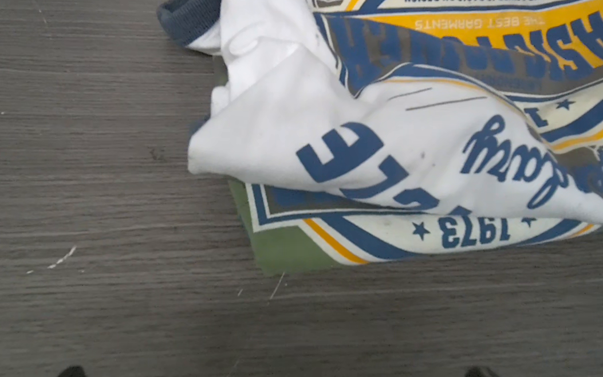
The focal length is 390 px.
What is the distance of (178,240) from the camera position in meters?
0.17

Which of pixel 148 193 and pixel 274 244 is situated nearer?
pixel 274 244

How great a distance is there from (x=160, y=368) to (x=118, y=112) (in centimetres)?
12.6

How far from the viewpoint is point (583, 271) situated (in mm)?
180

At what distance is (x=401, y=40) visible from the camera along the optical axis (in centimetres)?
19.0

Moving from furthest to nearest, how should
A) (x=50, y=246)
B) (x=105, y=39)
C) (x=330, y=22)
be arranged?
(x=105, y=39) → (x=330, y=22) → (x=50, y=246)

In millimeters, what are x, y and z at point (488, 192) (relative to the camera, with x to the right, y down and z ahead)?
(71, 1, 148)

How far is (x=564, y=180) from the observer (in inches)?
5.89

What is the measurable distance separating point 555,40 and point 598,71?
26 mm

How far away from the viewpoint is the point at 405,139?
0.460 ft

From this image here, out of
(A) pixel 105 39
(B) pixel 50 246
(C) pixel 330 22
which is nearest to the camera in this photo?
(B) pixel 50 246

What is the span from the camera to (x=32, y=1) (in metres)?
0.25

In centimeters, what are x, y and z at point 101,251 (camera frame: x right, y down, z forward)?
(-8.5, 2.4, 16.2)

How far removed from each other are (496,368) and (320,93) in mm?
119

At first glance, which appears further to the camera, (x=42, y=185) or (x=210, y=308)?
(x=42, y=185)

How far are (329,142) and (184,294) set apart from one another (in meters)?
0.08

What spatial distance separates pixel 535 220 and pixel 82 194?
0.20 m

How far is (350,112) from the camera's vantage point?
0.15 meters

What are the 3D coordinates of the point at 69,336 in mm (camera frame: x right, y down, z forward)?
(-87, 51, 144)

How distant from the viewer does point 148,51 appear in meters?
0.23

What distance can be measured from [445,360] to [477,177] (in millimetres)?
67

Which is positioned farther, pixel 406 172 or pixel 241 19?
pixel 241 19

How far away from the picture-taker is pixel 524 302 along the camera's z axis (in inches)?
6.66
